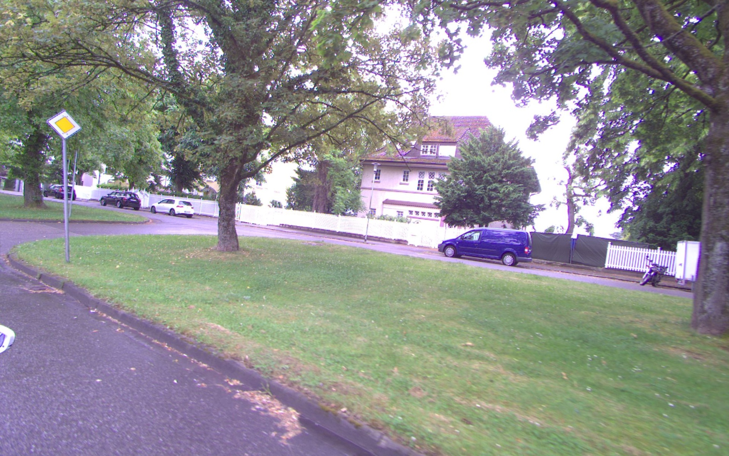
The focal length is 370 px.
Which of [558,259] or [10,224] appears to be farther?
[558,259]

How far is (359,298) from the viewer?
732 cm

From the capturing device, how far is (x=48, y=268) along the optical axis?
6.93m

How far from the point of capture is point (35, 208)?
61.5ft

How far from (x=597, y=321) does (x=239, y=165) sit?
28.8 feet

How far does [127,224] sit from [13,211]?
4.70 metres

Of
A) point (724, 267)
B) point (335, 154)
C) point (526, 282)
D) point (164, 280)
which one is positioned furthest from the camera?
point (335, 154)

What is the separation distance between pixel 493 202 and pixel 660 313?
1604cm

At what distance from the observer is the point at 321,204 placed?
103 feet

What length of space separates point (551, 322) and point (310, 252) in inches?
351

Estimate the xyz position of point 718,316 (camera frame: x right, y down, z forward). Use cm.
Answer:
(530, 113, 564)

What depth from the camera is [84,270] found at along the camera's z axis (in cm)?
717

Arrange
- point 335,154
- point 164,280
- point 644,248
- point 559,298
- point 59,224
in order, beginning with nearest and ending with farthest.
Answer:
point 164,280
point 559,298
point 59,224
point 644,248
point 335,154

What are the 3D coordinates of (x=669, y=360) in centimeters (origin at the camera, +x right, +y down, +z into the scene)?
(388, 151, 480)

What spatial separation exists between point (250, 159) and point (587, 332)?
838 cm

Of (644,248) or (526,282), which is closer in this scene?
(526,282)

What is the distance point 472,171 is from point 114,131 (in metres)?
19.9

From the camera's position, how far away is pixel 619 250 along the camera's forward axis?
20.7 m

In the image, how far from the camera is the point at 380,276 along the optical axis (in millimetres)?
9690

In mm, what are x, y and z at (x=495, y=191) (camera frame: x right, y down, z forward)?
(8127, -2816, 23604)

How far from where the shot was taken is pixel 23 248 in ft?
28.1

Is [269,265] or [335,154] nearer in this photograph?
[269,265]

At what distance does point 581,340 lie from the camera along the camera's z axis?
17.5ft
